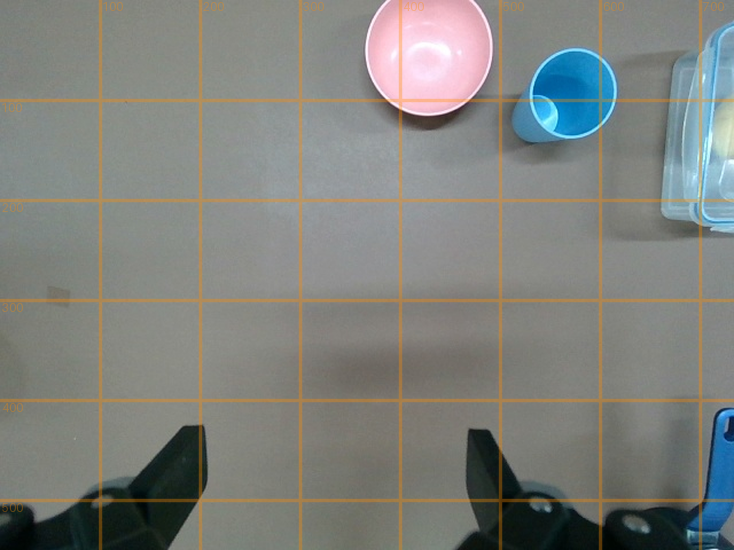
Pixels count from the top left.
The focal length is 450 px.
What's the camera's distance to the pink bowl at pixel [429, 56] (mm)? 509
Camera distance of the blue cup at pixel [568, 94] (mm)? 487
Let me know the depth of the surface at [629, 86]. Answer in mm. 520
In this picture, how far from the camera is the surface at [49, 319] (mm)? 571
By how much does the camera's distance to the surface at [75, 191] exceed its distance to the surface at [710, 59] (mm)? 98
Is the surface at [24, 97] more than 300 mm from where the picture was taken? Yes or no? Yes.
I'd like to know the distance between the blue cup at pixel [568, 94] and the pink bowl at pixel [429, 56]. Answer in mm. 161
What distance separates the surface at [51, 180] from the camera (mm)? 548
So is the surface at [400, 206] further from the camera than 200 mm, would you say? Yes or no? Yes.
